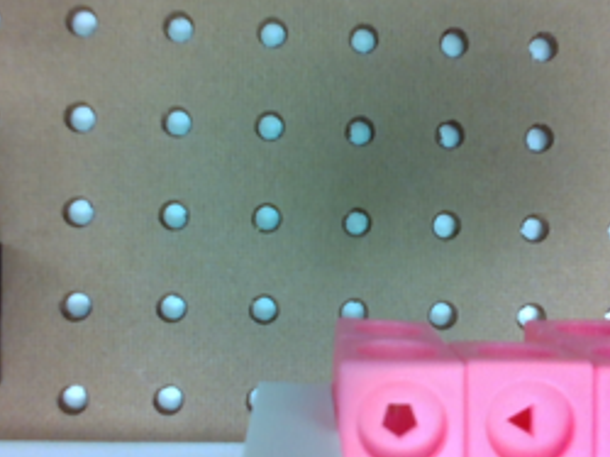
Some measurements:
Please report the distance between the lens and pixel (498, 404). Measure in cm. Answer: 11.9 cm
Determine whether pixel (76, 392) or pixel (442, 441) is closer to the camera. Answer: Pixel (442, 441)
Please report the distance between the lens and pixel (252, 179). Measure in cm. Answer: 20.6 cm
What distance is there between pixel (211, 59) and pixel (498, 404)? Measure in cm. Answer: 12.5 cm
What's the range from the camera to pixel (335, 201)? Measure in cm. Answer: 20.8 cm
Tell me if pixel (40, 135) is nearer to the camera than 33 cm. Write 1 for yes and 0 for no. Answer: 1
